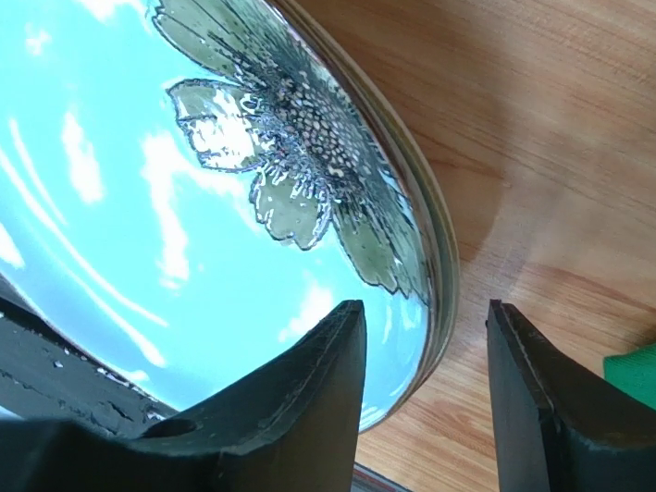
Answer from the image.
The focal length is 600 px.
The distance from the camera to the surface at (6, 228) is 23.9 centimeters.
The distance from the camera to the surface at (22, 195) is 22.9 centimeters.
The distance from the camera to the surface at (500, 272) is 18.3 centimeters.
